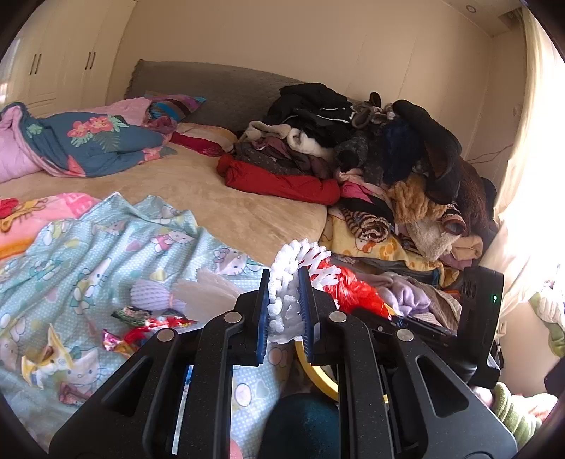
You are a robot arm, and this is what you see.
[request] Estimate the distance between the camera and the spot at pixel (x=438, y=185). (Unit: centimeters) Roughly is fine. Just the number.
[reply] 68
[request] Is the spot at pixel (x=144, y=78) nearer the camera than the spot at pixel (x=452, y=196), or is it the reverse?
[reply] spot at pixel (x=452, y=196)
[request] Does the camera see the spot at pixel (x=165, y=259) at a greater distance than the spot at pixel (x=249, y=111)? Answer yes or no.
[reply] no
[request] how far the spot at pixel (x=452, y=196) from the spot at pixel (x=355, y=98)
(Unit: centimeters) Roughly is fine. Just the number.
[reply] 112
